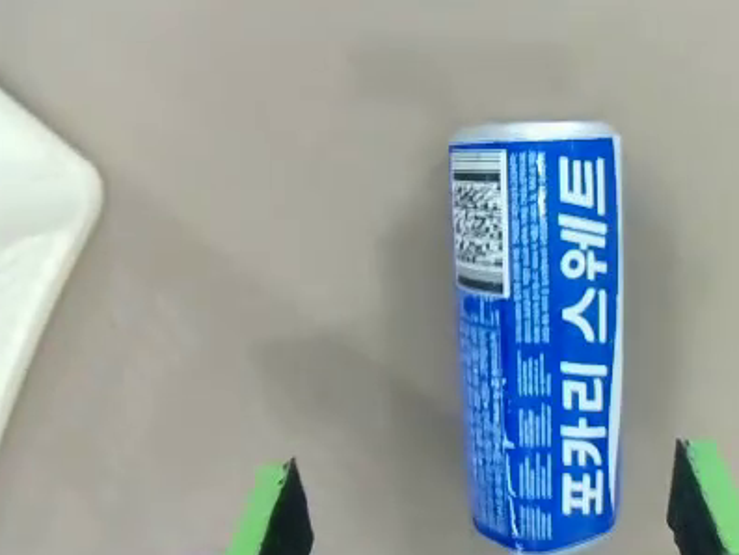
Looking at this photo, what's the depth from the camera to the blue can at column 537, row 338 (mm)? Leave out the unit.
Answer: 180
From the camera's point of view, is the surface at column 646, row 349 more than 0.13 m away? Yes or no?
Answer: yes
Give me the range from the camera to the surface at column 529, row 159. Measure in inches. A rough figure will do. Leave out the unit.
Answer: 7
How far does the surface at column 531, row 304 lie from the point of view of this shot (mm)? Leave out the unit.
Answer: 179
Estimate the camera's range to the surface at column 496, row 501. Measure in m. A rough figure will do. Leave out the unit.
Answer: 0.20
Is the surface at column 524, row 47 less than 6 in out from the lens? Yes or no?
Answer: no
